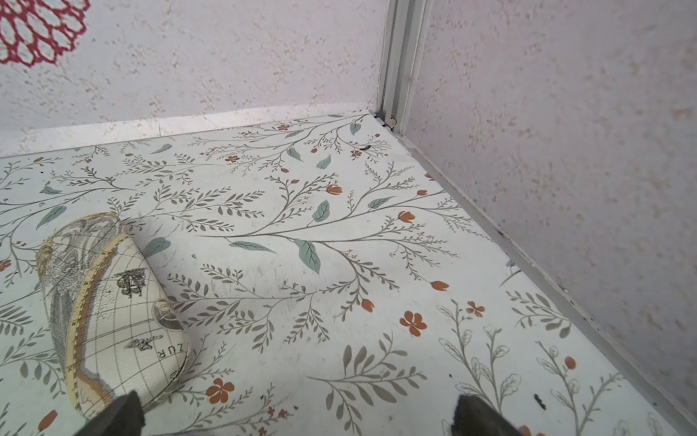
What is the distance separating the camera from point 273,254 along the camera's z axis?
258 mm

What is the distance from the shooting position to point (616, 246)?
0.273 meters

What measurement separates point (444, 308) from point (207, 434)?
168mm

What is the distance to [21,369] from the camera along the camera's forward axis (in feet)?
0.549

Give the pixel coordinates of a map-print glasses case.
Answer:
(110, 314)

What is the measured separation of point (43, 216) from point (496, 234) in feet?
1.472

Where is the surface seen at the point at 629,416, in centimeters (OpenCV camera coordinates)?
(15.0, 10.1, 19.8)

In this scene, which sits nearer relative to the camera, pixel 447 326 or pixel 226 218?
pixel 447 326

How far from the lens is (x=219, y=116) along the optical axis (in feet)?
1.491

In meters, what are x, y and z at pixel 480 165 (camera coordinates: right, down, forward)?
(0.140, -0.053, 0.382)

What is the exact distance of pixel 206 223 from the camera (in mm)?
278

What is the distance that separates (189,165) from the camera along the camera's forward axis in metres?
0.348

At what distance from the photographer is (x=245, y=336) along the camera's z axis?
202mm

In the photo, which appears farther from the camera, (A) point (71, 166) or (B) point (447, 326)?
(A) point (71, 166)

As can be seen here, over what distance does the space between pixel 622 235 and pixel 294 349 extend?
0.248 meters

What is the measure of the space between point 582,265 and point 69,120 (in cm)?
58.9

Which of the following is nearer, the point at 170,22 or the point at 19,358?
the point at 19,358

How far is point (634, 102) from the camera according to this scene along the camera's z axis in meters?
0.249
